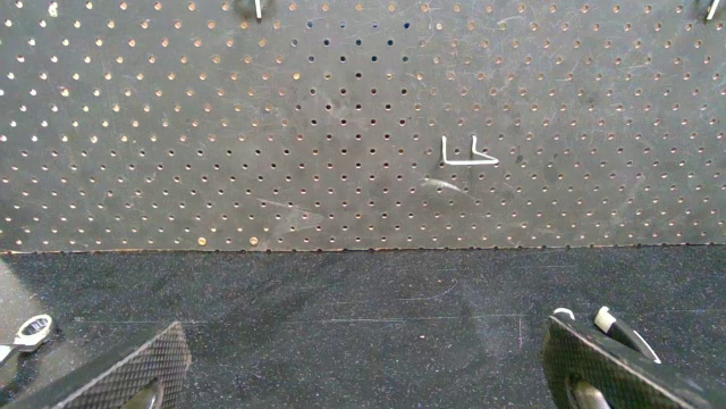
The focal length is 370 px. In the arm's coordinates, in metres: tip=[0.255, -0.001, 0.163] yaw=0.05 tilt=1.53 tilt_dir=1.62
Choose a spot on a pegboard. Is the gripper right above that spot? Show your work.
Pegboard: at (216, 130)
Where the gripper would land: below the picture
Offset right in the picture ≈ -0.137 m
Offset up in the picture ≈ 0.241 m
Picture right, in the arm's axes = (cos(yaw), sin(yaw)) = (cos(0.05), sin(0.05)) = (0.999, 0.050)
Picture up, in the arm's axes = (-sin(yaw), cos(yaw)) = (-0.050, 0.999)
Move = offset right × picture right + offset up × picture up = -0.137 × (0.999, 0.050) + 0.241 × (-0.050, 0.999) = (-0.149, 0.234) m
New position = tip + move = (0.255, -0.001) + (-0.149, 0.234) = (0.106, 0.233) m
Distance to move = √((-0.149)² + 0.234²) = 0.277 m
Lined up (within 0.02 m)? 0.277 ≥ 0.02, so no
